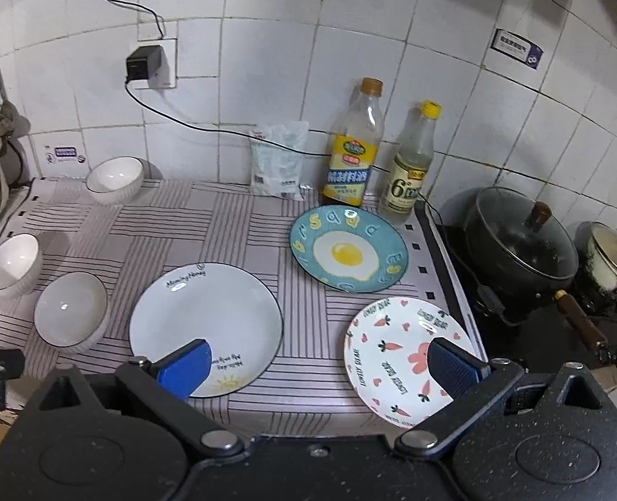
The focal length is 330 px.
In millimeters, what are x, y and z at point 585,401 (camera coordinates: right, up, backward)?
(74, -39, -61)

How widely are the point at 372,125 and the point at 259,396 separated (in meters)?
0.443

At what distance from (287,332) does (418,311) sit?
0.198 m

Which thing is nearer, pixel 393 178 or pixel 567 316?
pixel 567 316

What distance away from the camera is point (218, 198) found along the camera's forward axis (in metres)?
0.635

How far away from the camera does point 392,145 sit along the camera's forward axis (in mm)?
628

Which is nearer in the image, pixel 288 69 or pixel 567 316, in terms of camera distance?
pixel 567 316

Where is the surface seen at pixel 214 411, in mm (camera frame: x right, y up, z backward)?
(-117, -197, -372)

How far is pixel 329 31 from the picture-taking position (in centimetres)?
46.8

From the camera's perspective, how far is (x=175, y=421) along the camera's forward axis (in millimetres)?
60

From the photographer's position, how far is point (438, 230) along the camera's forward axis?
71.4 centimetres

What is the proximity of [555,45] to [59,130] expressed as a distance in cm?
102.3

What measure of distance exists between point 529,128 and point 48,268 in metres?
0.975

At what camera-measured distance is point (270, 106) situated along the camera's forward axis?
0.568m

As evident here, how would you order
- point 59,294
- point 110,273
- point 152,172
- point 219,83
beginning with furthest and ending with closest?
point 152,172, point 219,83, point 110,273, point 59,294

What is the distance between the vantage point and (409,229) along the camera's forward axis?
0.652 metres

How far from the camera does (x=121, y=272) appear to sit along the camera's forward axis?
1.585ft

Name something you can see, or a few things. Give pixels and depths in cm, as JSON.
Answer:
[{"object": "black pot", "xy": [520, 243], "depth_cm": 57.2}]
